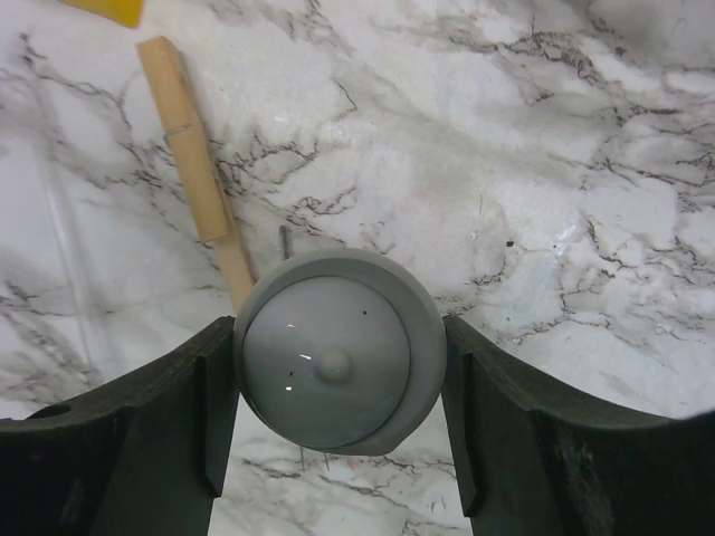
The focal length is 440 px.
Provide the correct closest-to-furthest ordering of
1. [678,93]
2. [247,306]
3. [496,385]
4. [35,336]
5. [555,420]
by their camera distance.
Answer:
[555,420] → [496,385] → [247,306] → [678,93] → [35,336]

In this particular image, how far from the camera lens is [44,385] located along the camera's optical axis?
22.7 centimetres

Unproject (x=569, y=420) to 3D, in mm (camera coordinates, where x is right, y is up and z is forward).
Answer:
(29, -21, 60)

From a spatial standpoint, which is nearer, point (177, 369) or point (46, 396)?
point (177, 369)

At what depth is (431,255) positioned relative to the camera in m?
0.20

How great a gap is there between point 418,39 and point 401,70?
0.01 m

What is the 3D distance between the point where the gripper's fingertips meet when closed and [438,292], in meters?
0.07

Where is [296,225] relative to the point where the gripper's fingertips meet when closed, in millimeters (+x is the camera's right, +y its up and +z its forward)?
(-24, 41, 57)

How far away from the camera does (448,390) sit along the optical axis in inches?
5.18

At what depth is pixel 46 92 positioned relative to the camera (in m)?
0.20

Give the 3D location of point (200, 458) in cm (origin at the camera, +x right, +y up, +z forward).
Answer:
(-3.7, -4.4, 10.2)

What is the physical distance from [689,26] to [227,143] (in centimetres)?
20.7

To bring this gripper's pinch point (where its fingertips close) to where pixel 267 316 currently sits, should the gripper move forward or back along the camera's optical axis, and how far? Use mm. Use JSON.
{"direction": "back", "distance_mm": 27}

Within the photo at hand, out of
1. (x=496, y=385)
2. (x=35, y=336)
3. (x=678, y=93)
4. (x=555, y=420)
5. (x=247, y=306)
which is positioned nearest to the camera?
(x=555, y=420)

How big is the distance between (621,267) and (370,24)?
0.16 metres

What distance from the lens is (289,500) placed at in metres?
0.23

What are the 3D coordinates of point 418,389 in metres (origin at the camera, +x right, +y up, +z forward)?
(0.016, -0.033, 0.120)

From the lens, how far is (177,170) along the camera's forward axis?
0.619ft

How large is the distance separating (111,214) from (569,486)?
22.2cm

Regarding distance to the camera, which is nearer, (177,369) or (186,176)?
(177,369)

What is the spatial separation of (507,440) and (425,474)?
0.16m

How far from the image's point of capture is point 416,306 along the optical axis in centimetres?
12.4

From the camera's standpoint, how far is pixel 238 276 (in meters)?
0.20

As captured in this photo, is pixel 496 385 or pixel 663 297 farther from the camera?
pixel 663 297

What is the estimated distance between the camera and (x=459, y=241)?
202 mm

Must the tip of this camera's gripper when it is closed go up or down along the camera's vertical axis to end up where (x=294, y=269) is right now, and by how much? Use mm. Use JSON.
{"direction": "up", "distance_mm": 20}

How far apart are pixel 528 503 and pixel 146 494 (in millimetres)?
66
